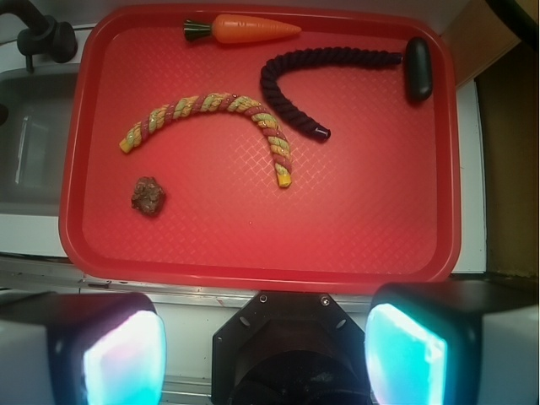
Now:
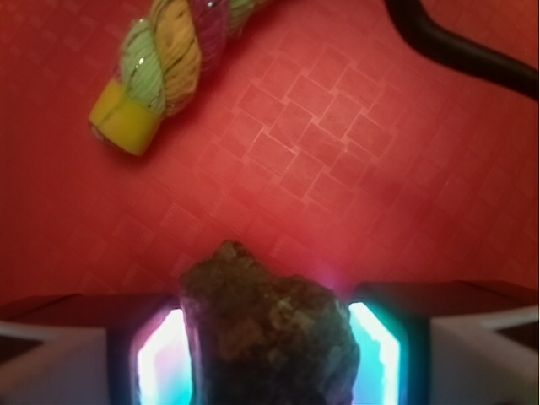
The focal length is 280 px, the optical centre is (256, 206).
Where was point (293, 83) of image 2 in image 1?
[162, 145]
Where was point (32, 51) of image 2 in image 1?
[109, 123]
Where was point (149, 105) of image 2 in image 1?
[130, 144]
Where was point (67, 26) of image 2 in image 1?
[119, 119]
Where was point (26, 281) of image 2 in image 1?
[95, 174]
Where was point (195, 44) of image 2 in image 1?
[140, 135]
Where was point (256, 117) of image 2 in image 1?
[153, 150]
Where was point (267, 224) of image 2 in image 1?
[149, 173]
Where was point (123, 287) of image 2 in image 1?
[116, 180]
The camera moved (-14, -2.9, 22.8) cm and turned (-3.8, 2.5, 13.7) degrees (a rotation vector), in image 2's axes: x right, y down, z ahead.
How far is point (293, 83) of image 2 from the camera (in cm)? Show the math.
Same point in image 1: (162, 145)
Lens distortion: small
Corrected for the turn = (162, 145) rotated by (3.8, -2.5, -13.7) degrees = (132, 151)
Disparity in x = 132 - 293 = -161 px
Pixels from centre = 132 - 256 = -124 px
Depth = (focal length * move right - pixels from centre * move ahead) / disparity = (280 * (-14) - (-124) * 22.8) / (-161) = (-3920 - (-2827.2)) / (-161) = -1092.8 / (-161) = 6.8 cm
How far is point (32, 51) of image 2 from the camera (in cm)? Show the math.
Same point in image 1: (109, 123)
Lens distortion: too large to triangulate
Depth ≈ 6.8 cm
